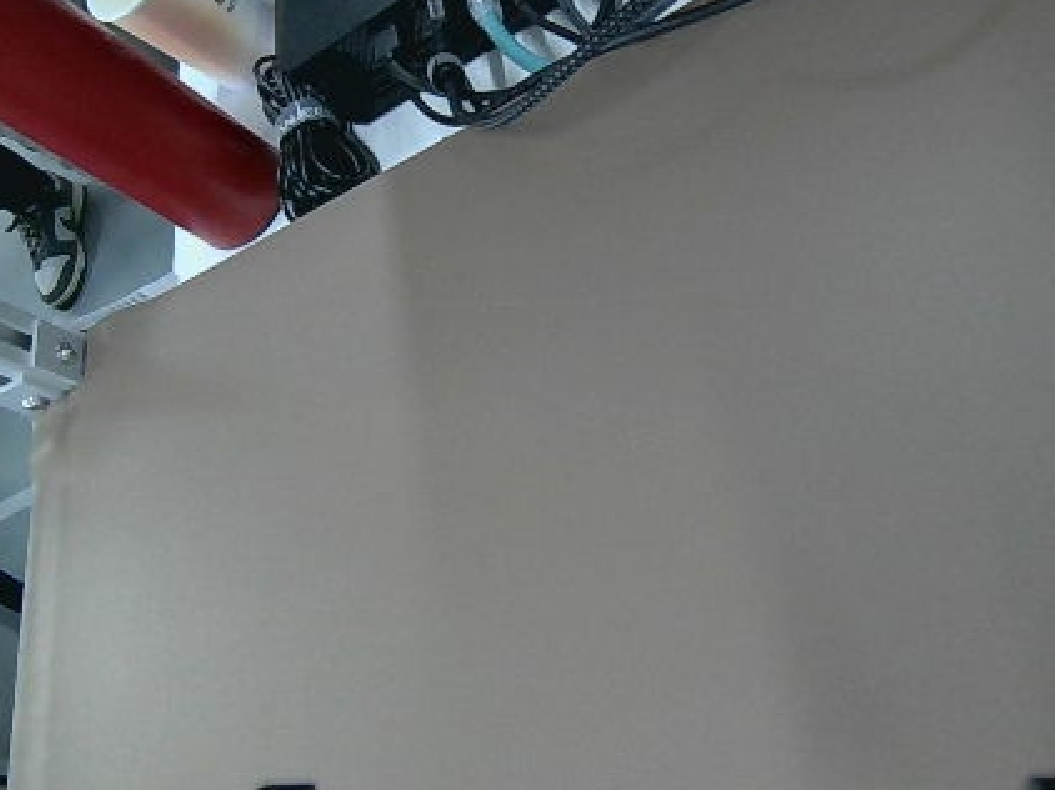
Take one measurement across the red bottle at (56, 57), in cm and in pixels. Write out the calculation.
Physical span ≈ 5.9 cm
Opposite edges: (7, 126), (86, 16)
Span in pixels = √((86 − 7)² + (126 − 16)²) = 135 px
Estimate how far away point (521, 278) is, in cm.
40.6
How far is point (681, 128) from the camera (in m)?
0.39
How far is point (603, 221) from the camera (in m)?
0.40
